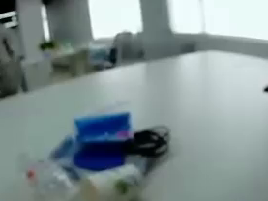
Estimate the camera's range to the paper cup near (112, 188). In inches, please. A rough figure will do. 10 inches.
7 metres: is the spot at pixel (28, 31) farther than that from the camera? Nope.
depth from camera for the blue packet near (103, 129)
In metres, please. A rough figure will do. 0.44 metres.
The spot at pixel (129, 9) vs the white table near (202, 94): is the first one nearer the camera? Nope.
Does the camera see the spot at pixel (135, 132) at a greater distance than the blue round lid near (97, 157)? Yep.
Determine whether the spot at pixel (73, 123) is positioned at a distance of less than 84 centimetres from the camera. Yep.
